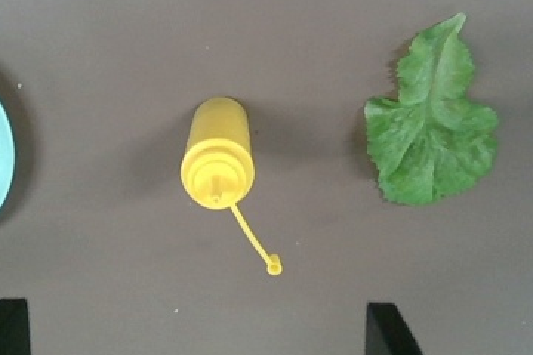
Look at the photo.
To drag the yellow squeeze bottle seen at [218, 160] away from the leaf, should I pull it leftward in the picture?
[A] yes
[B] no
[A] yes
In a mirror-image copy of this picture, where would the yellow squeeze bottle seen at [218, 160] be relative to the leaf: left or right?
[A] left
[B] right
[B] right
